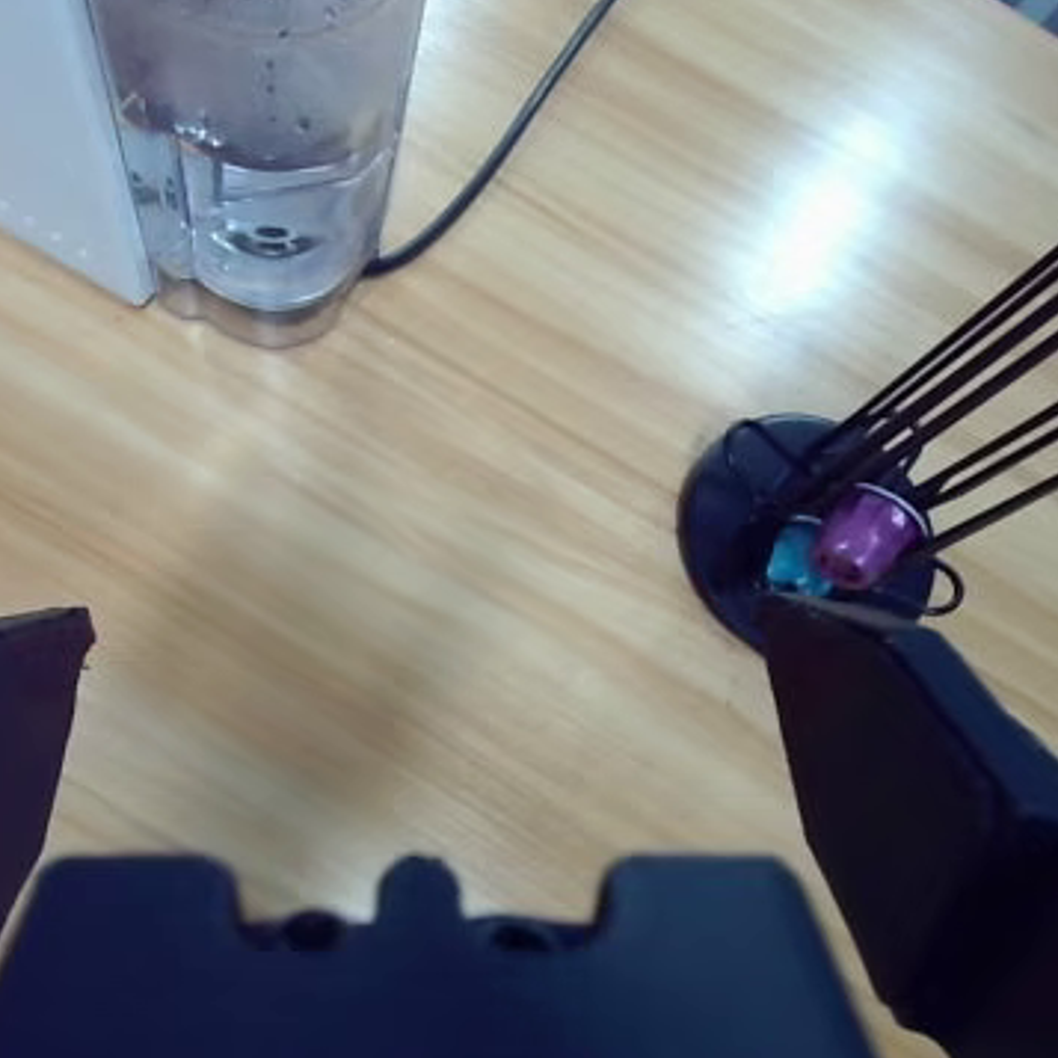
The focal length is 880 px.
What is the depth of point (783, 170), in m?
0.416
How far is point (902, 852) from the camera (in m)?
0.084
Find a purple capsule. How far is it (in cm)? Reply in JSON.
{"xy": [872, 529], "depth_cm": 28.8}
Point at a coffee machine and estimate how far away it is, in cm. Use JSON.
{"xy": [161, 93], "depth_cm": 24.6}
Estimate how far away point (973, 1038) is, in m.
0.079
